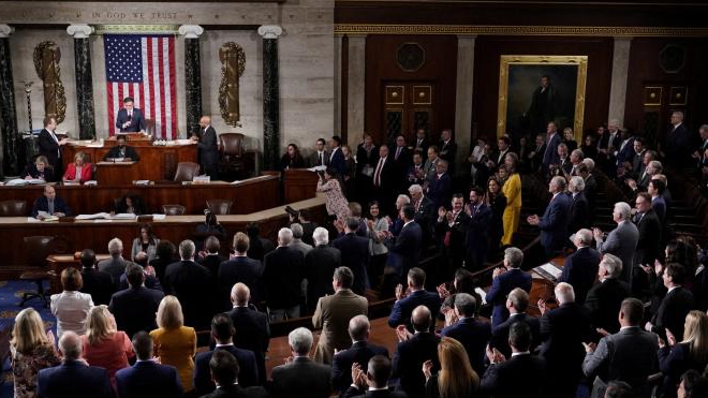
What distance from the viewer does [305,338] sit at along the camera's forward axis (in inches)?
198

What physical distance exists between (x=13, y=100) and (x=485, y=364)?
40.7ft

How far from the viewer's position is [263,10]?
15.4 meters

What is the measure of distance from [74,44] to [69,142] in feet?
6.63

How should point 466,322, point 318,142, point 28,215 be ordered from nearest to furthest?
point 466,322 < point 28,215 < point 318,142

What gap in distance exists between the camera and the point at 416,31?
52.7ft

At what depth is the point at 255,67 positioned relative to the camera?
632 inches

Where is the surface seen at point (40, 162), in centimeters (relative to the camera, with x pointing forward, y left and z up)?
(1292, 503, 59)

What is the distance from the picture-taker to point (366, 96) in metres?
16.4

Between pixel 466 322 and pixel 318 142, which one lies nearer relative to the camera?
pixel 466 322

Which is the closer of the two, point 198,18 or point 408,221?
point 408,221

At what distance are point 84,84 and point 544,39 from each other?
9.21 meters

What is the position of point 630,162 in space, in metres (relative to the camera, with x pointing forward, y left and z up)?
(13.35, -4.63, 0.61)

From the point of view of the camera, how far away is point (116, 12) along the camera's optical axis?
596 inches

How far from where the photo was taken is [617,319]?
20.7 feet

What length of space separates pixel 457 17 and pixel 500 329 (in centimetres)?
1138

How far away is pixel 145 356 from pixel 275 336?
302 centimetres

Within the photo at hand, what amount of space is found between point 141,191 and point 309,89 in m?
4.56

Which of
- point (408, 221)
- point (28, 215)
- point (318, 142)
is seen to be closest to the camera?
point (408, 221)

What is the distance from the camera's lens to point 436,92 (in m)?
16.5

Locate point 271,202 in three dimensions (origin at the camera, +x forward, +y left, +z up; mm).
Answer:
(13819, 1411, -53)

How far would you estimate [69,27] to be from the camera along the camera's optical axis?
15134mm
